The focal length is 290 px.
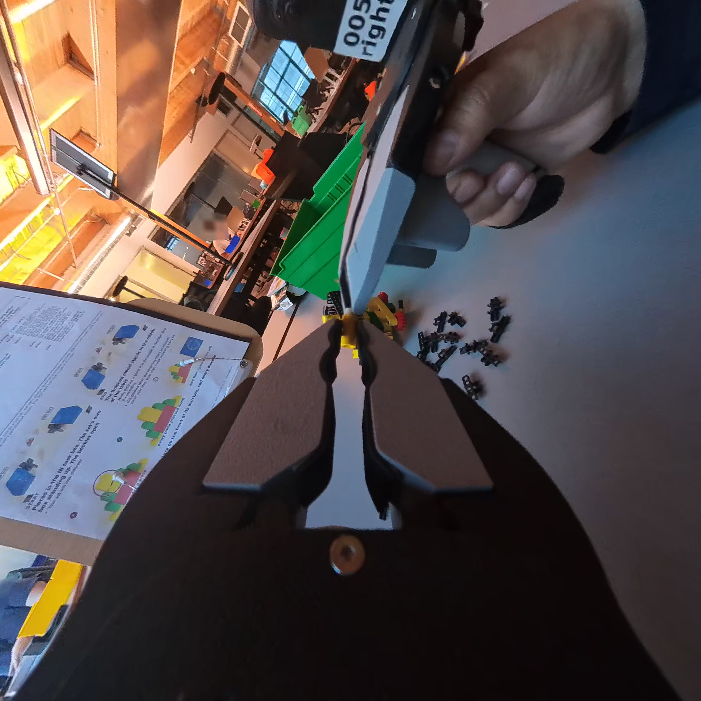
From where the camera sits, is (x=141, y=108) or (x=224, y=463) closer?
(x=224, y=463)

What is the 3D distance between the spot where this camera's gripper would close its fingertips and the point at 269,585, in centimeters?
11.9

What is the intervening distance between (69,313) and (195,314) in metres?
0.181

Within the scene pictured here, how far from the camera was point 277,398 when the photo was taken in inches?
3.43

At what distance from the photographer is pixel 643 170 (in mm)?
184

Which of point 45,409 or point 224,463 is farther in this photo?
point 45,409

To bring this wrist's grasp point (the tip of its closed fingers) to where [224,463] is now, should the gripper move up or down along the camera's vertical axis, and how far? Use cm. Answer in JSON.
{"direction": "down", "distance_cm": 4.1}

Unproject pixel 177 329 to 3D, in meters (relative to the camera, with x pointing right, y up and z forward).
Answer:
(-0.271, 0.032, 0.461)

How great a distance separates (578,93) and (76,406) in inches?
22.52

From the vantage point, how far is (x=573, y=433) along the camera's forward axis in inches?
5.85

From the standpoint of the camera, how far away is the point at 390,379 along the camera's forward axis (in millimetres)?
94

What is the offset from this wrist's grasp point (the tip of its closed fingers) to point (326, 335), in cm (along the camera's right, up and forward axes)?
(-0.9, -0.9, -3.6)

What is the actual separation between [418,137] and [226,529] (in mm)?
153

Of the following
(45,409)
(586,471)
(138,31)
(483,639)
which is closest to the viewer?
(483,639)

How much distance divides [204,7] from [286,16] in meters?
7.186

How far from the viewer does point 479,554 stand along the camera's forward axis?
50mm

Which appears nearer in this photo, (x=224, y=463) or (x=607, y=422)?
(x=224, y=463)

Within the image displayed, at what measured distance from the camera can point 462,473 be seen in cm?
6.7

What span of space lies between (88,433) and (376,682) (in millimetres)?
482

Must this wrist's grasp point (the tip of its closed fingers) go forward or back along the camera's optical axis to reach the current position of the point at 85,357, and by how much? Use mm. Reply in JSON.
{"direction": "forward", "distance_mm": 267}

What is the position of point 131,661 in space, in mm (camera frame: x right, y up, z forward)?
(-29, -42, 39)

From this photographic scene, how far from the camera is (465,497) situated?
6.3cm

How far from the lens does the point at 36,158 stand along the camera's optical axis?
3.365 m

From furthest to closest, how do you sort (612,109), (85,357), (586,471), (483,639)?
(85,357), (612,109), (586,471), (483,639)

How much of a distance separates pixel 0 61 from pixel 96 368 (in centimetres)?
406.3

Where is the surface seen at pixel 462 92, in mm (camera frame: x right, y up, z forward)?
(53, 122, 139)

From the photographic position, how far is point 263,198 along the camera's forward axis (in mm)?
4803
